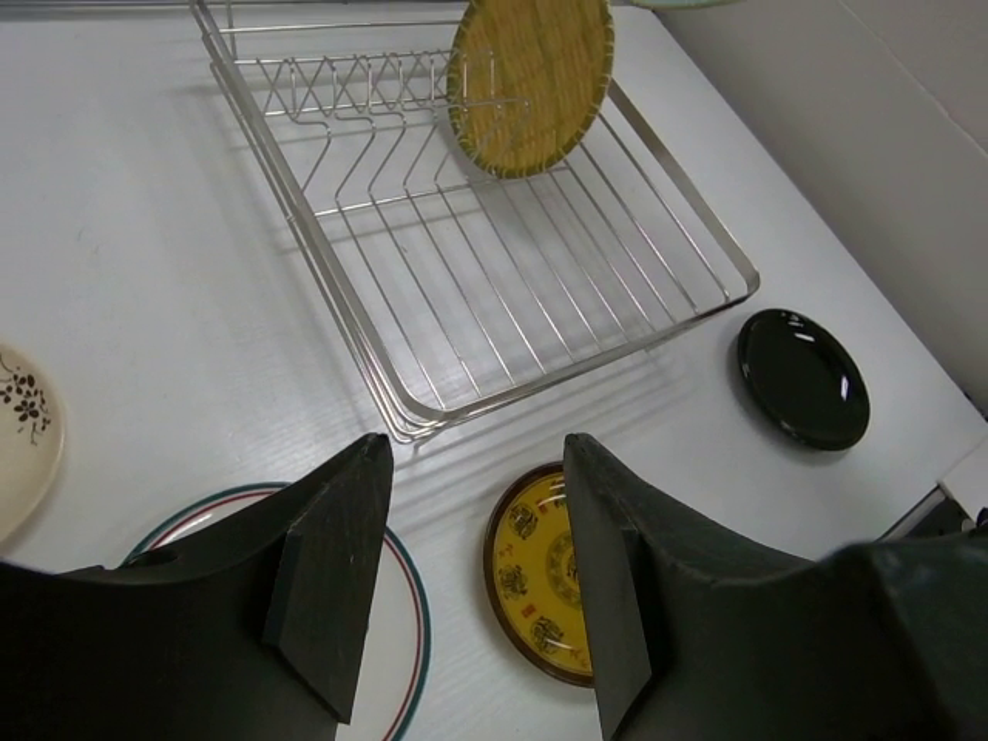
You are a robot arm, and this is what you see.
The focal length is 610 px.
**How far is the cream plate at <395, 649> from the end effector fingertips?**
26.0 cm

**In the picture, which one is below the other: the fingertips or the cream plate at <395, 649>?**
the cream plate at <395, 649>

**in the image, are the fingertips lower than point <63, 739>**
no

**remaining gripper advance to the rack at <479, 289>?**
29.6 cm

